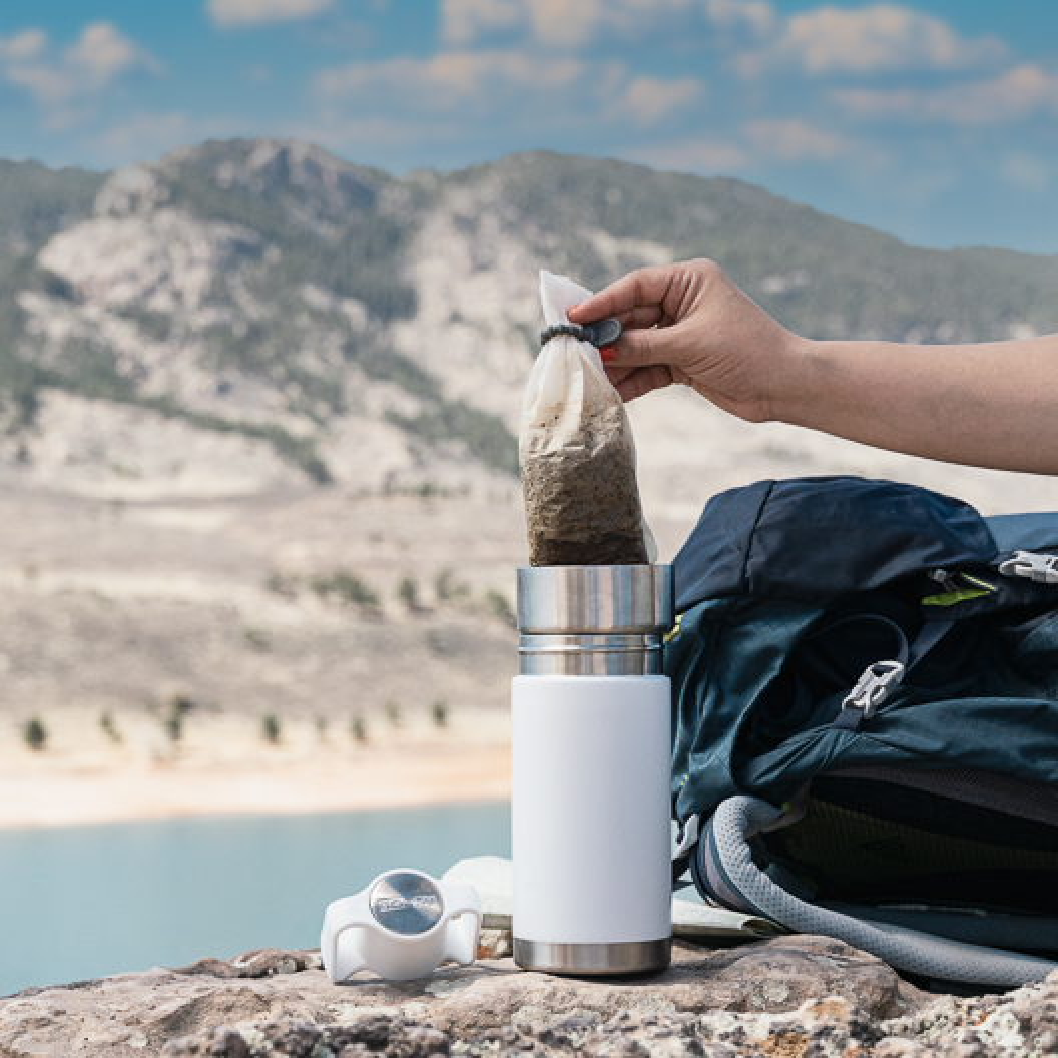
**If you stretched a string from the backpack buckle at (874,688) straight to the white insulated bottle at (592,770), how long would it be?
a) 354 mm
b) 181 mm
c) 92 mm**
b) 181 mm

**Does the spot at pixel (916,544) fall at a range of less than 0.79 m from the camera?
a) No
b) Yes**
a) No

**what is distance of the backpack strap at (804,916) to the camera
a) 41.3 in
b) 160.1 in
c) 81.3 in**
a) 41.3 in

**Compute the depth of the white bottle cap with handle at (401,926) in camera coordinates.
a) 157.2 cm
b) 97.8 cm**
b) 97.8 cm

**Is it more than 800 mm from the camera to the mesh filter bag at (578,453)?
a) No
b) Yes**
b) Yes

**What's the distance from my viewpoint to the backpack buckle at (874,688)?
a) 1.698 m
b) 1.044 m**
b) 1.044 m

